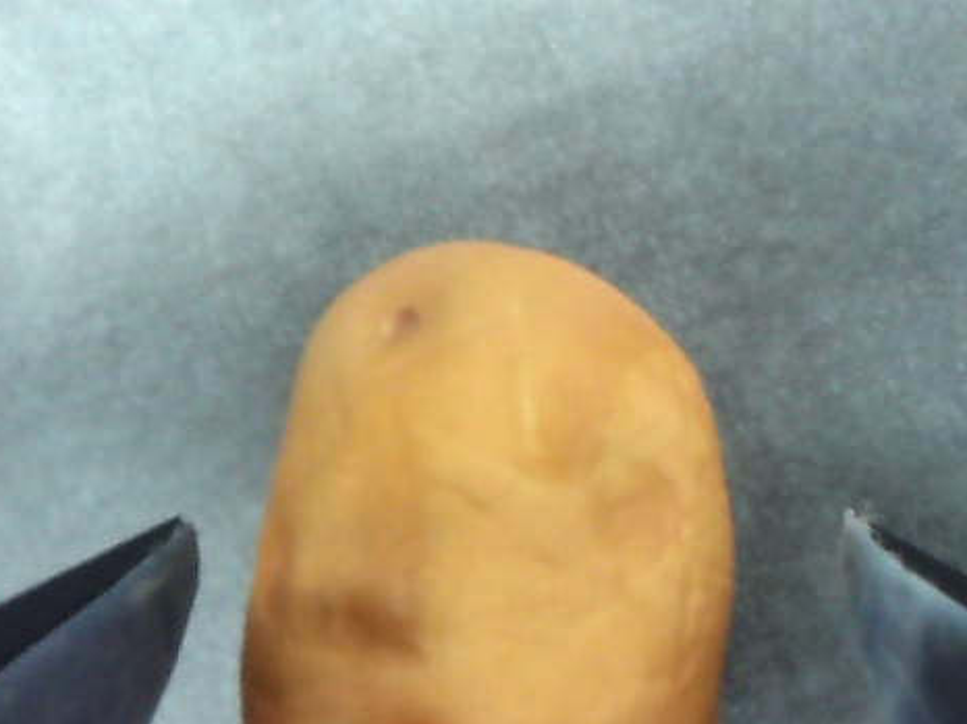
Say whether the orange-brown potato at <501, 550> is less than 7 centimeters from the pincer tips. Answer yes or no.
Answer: Yes.
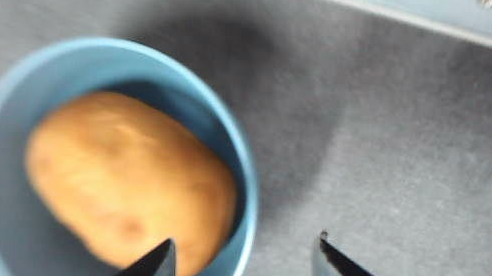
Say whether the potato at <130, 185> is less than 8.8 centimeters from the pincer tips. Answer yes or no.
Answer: Yes.
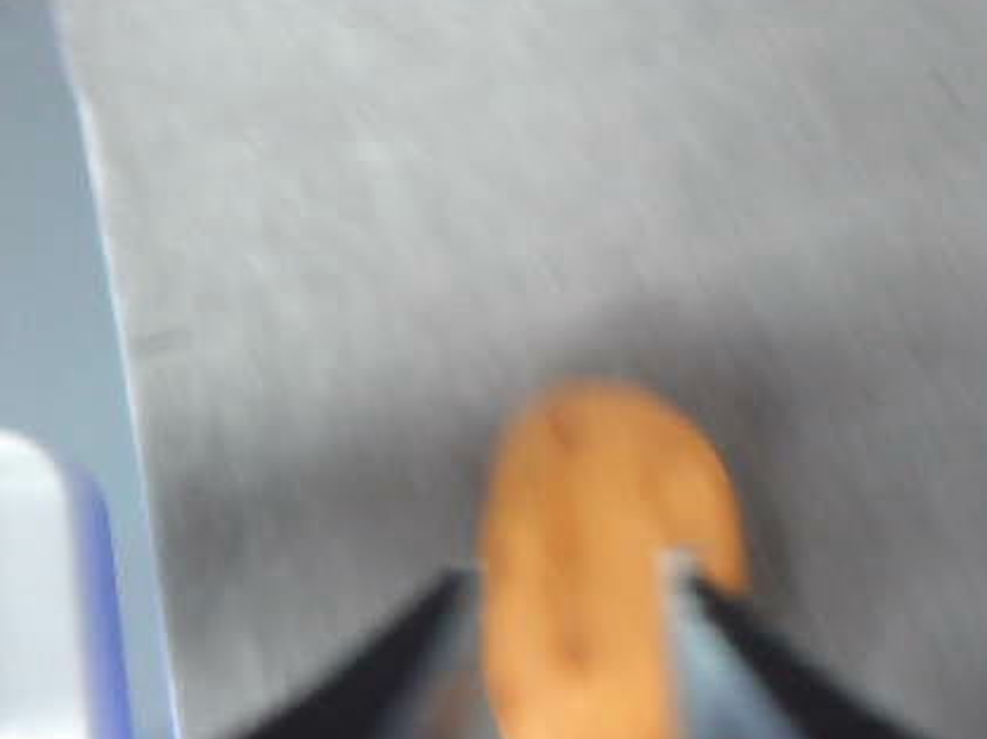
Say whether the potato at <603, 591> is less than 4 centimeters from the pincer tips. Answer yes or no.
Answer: No.
